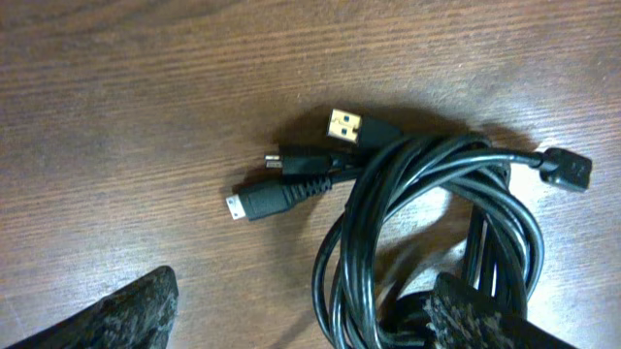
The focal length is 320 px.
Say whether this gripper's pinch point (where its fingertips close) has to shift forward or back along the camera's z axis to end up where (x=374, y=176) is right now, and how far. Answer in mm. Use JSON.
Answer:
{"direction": "forward", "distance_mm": 21}

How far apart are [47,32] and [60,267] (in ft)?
0.33

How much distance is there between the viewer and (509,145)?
0.15 m

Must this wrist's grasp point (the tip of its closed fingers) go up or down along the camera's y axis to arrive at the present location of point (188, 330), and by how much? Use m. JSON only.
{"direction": "down", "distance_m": 0.046}

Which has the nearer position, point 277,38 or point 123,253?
point 277,38

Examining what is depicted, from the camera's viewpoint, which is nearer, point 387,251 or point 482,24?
point 482,24

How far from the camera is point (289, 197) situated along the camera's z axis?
130 millimetres

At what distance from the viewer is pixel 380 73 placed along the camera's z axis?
0.424 ft

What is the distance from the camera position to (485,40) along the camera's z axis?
130 mm

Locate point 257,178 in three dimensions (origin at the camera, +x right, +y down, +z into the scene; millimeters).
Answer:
(-23, 2, 138)

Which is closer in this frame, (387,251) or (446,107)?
(446,107)

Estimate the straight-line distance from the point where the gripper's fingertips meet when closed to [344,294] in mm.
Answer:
40

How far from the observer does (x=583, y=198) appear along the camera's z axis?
16.1 cm

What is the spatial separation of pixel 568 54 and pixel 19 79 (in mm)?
221

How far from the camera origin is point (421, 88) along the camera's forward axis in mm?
133

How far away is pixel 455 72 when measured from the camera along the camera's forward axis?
13.3 centimetres

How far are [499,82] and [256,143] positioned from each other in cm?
10.8

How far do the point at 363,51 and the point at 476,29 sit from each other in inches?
1.90

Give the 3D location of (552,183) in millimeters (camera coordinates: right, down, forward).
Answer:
(100, 4, 129)

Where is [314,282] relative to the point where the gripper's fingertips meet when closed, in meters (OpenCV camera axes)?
(0.003, 0.013, 0.040)

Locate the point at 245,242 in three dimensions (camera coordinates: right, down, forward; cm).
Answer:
(-3.1, 3.2, 14.8)

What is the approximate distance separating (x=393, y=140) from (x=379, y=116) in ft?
0.05

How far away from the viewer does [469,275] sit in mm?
147

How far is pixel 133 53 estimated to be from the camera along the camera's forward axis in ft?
0.38
